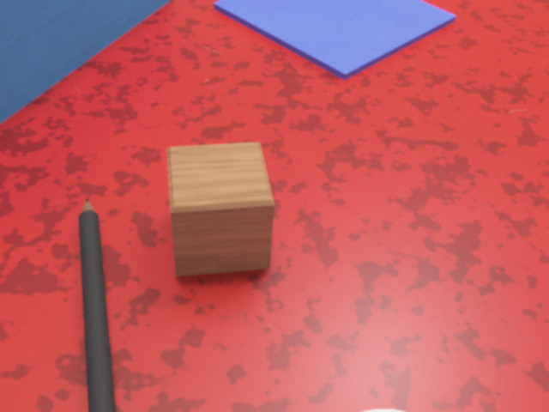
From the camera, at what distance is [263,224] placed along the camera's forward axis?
0.222 m

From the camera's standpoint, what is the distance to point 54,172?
10.80 inches

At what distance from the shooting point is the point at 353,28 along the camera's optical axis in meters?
0.378

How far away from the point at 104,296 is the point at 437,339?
11.8cm

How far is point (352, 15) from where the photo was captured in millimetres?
391

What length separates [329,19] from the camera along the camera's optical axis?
0.385m

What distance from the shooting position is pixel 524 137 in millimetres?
312

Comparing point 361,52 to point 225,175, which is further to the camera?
point 361,52

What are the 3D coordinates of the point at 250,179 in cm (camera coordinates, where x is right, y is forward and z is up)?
(-0.8, 22.3, 0.9)

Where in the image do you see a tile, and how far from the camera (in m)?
(339, 28), 0.377 m

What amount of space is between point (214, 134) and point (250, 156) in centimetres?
7.2

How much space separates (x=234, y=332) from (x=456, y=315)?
3.20 inches

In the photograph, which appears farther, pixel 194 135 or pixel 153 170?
pixel 194 135

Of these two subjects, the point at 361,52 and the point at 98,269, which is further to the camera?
the point at 361,52

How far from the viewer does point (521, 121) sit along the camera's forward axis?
0.322 meters

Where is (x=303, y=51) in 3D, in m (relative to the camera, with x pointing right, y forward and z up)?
(0.016, 0.355, 0.088)

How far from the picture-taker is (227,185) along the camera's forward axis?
22.0 cm
